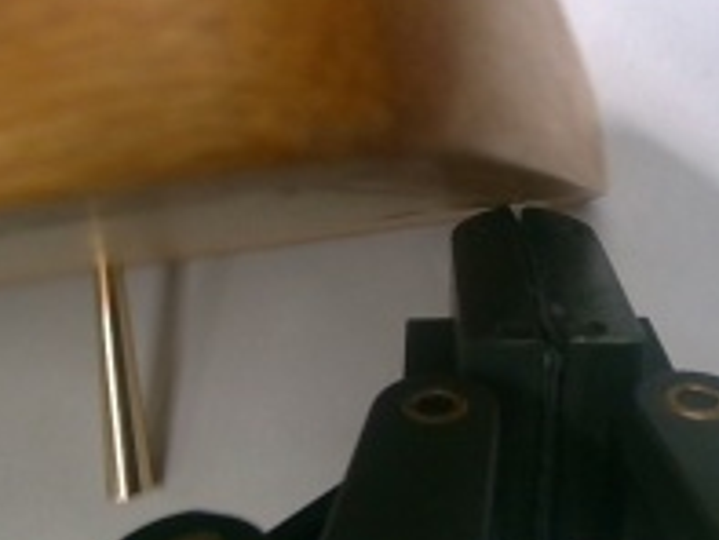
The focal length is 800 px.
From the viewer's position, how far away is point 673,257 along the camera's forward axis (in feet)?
0.430

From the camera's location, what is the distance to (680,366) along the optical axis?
125 millimetres

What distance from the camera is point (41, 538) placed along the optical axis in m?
0.156

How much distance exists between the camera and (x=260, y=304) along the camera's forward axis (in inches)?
6.18

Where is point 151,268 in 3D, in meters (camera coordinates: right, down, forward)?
(-0.042, -0.001, 0.169)

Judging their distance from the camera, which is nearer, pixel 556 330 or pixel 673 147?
pixel 556 330

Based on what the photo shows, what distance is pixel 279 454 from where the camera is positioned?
0.145 metres

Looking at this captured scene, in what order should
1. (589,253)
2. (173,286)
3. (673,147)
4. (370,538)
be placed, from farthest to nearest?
(173,286) > (673,147) > (589,253) > (370,538)

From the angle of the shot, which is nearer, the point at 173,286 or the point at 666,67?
the point at 666,67

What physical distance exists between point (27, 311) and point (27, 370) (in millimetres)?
13

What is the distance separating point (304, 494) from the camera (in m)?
0.137

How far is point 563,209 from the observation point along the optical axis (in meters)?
0.141

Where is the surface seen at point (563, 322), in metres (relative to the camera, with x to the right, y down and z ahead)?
(0.020, 0.005, 0.076)

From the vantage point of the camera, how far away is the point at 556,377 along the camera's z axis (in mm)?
74

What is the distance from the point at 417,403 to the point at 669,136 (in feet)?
0.298

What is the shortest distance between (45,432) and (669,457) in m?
0.134

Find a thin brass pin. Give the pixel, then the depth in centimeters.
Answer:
[118,381], 16.2 centimeters
